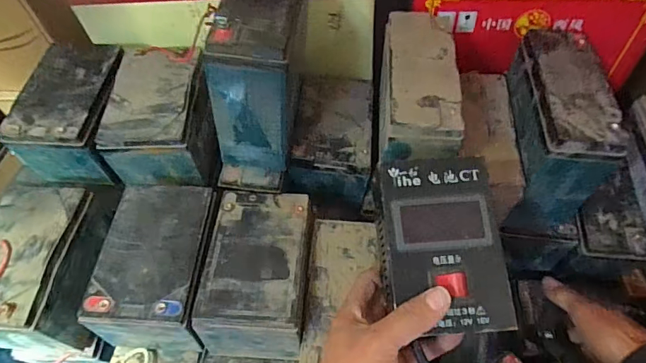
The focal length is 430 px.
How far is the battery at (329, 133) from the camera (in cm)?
56.8
